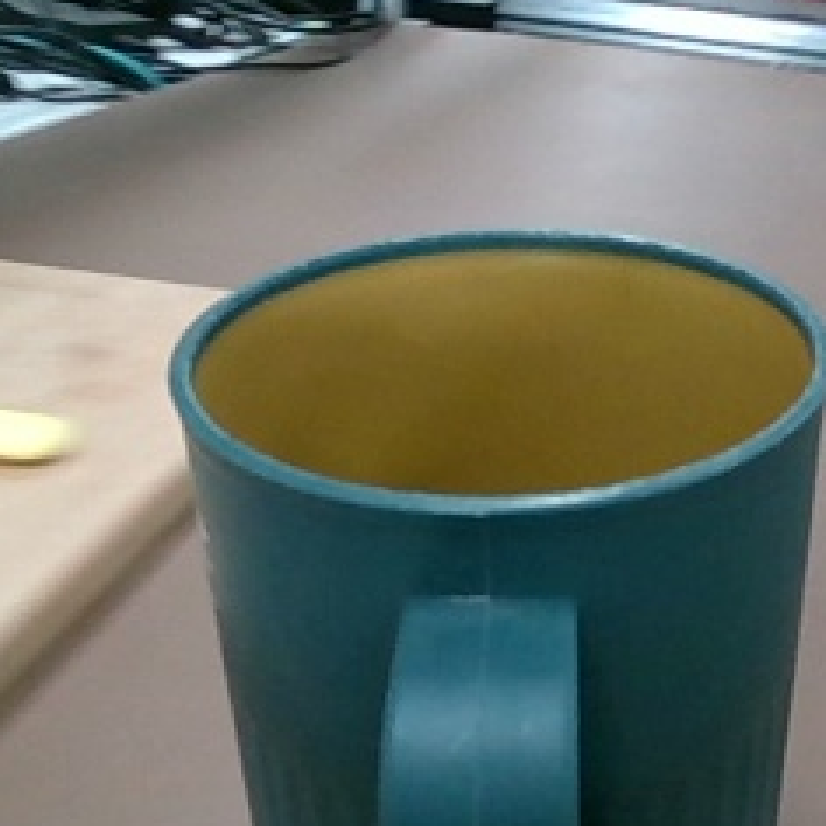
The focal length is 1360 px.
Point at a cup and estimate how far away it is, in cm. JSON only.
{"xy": [509, 463], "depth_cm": 19.7}
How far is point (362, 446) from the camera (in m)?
0.186
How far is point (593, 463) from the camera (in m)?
0.194
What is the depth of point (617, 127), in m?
1.011
